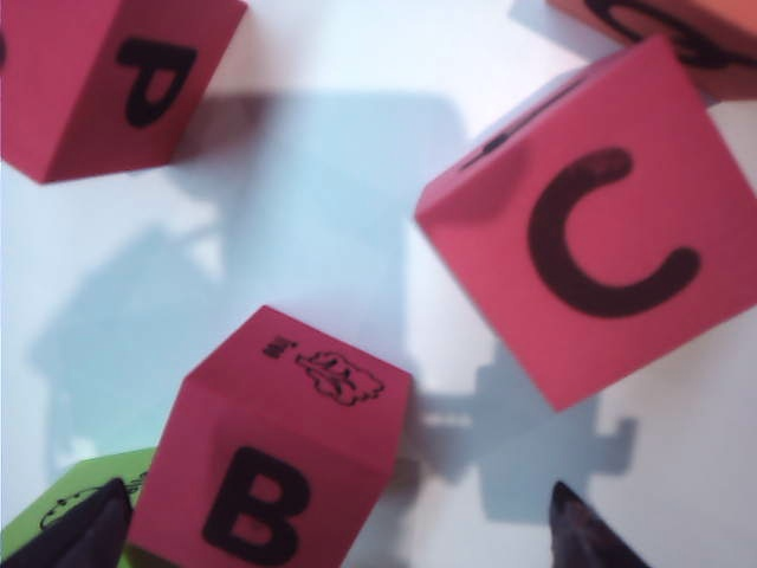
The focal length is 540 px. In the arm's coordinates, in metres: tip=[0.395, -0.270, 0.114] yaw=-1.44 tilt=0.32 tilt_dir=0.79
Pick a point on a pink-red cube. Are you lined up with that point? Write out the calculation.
Pink-red cube: pixel (107, 77)
Going straight down, the gripper lands at: (378, 409)
Gap right in the image ≈ -0.053 m
Gap up in the image ≈ 0.073 m
Image right, in the arm's axes = (cos(yaw), sin(yaw)) = (cos(-1.44), sin(-1.44)) = (0.130, -0.991)
Image up, in the arm's axes = (-sin(yaw), cos(yaw)) = (0.991, 0.130)
Move = gap right × image right + gap up × image up = -0.053 × (0.130, -0.991) + 0.073 × (0.991, 0.130) = (0.065, 0.062) m
New position = tip + move = (0.395, -0.270) + (0.065, 0.062) = (0.460, -0.208) m
Length of the move = √(0.065² + 0.062²) = 0.090 m
Lined up (within 0.02 m)? 0.090 ≥ 0.02, so no
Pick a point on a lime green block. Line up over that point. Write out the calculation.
Lime green block: pixel (83, 479)
Going straight down, the gripper lands at: (378, 409)
Gap right in the image ≈ -0.101 m
Gap up in the image ≈ -0.046 m
Image right, in the arm's axes = (cos(yaw), sin(yaw)) = (cos(-1.44), sin(-1.44)) = (0.130, -0.991)
Image up, in the arm's axes = (-sin(yaw), cos(yaw)) = (0.991, 0.130)
Move = gap right × image right + gap up × image up = -0.101 × (0.130, -0.991) + (-0.046) × (0.991, 0.130) = (-0.059, 0.094) m
New position = tip + move = (0.395, -0.270) + (-0.059, 0.094) = (0.336, -0.176) m
Length of the move = √((-0.059)² + 0.094²) = 0.111 m
Already lined up (within 0.02 m)? 0.111 ≥ 0.02, so no
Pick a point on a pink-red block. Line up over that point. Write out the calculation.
Pink-red block: pixel (595, 230)
Going straight down, the gripper lands at: (378, 409)
Gap right in the image ≈ 0.041 m
Gap up in the image ≈ 0.047 m
Image right, in the arm's axes = (cos(yaw), sin(yaw)) = (cos(-1.44), sin(-1.44)) = (0.130, -0.991)
Image up, in the arm's axes = (-sin(yaw), cos(yaw)) = (0.991, 0.130)
Move = gap right × image right + gap up × image up = 0.041 × (0.130, -0.991) + 0.047 × (0.991, 0.130) = (0.052, -0.035) m
New position = tip + move = (0.395, -0.270) + (0.052, -0.035) = (0.447, -0.305) m
Length of the move = √(0.052² + (-0.035)²) = 0.063 m
Already lined up (within 0.02 m)? 0.063 ≥ 0.02, so no
